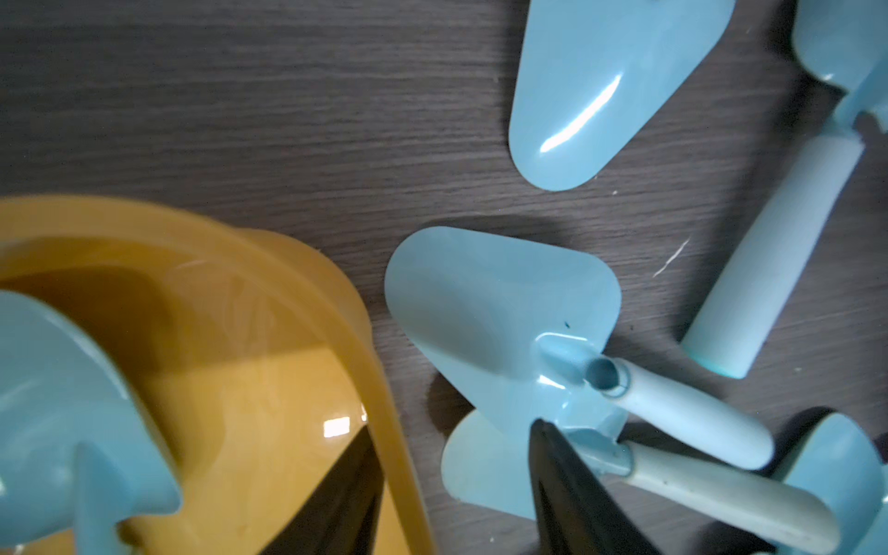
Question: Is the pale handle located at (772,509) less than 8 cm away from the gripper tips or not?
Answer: No.

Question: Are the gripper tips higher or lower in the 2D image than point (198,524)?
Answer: Higher.

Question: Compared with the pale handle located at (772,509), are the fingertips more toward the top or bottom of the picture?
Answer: Top.

